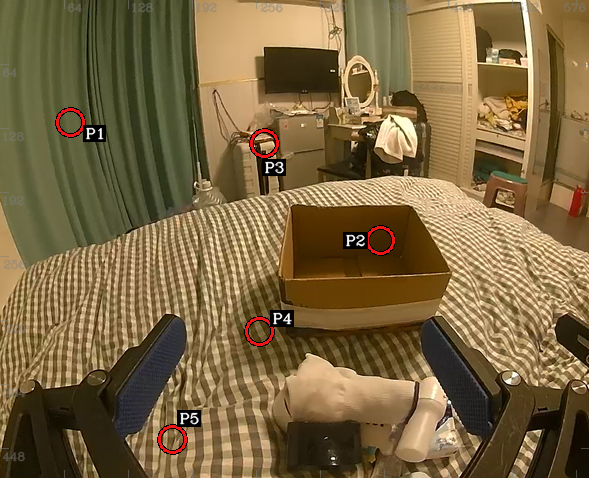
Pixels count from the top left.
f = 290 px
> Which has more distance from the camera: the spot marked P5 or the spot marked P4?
The spot marked P4
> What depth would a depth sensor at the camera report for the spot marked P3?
2.034 meters
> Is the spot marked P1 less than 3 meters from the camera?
Yes
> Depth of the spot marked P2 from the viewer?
0.504 meters
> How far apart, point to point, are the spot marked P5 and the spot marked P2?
0.457 meters
